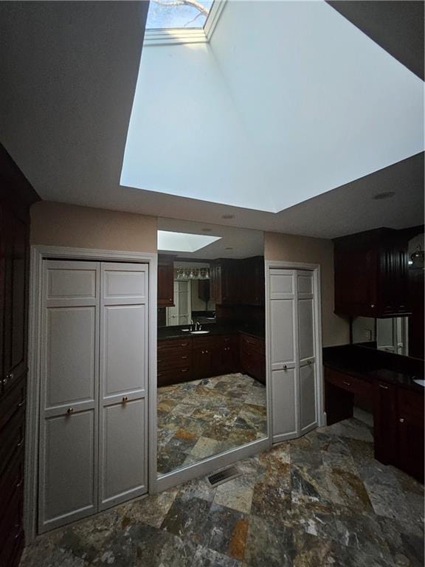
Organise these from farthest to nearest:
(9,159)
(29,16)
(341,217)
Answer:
(341,217), (9,159), (29,16)

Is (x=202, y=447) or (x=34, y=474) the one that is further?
(x=202, y=447)

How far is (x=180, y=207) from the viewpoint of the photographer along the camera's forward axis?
1895mm

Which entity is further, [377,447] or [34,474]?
[377,447]

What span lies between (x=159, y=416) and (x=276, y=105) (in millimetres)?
3489

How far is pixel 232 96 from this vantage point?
1538 millimetres

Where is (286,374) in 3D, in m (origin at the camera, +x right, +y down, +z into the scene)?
(0.87, 1.06, 2.71)

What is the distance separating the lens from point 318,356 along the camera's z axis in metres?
2.95

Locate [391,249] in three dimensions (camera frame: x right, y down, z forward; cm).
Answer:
(207, -39, 268)

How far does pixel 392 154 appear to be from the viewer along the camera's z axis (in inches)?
48.3

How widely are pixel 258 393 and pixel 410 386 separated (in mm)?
2168

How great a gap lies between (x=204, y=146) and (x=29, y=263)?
148 cm

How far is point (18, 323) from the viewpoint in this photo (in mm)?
1423

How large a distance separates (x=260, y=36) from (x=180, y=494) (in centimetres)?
323

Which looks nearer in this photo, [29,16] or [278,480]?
[29,16]

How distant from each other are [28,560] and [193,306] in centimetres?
364

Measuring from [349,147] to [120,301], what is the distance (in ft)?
6.33

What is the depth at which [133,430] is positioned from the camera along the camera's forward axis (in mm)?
1945

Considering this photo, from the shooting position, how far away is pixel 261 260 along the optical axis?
4227 millimetres

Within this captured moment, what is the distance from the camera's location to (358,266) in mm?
2834

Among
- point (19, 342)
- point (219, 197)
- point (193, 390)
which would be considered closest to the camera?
point (19, 342)

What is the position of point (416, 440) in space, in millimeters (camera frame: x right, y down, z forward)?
(1767, 1358, 2012)

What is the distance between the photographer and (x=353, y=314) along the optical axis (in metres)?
2.85
